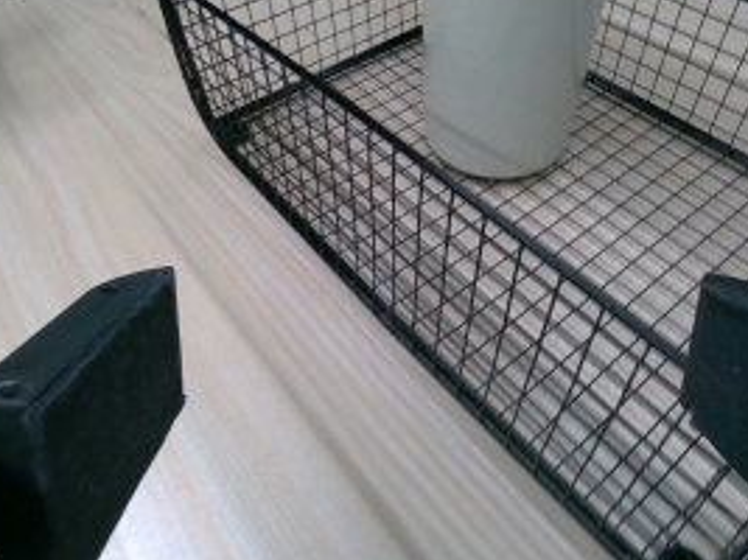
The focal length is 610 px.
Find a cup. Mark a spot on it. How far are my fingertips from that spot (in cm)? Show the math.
Where the fingertips would meet: pixel (419, 287), depth ≈ 11.2 cm
Cup: pixel (514, 29), depth ≈ 24.5 cm
Forward = object depth - fingertip depth = 24.5 - 11.2 = 13.3 cm
Right of the fingertips ≈ 4.9 cm
Down from the fingertips ≈ -9.6 cm
Straight-line distance = √(forward² + right² + down²) = √(13.3² + 4.9² + (-9.6)²) = 17.1 cm
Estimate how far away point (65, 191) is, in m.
0.333
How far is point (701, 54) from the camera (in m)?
0.386
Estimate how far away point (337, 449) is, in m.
0.230
